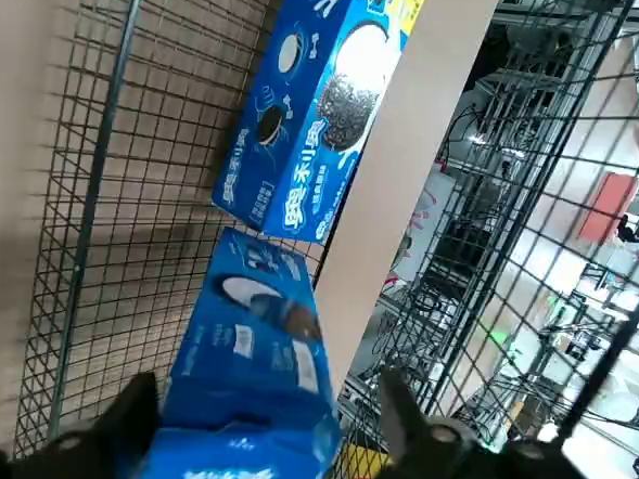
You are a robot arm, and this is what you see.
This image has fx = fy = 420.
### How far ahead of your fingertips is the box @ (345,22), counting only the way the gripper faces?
7.9 cm.

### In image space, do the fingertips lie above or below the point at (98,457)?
Above.

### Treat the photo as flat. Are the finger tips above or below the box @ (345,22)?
Below.

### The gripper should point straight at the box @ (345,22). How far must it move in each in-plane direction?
Right by 3.4 cm; up by 15.5 cm.

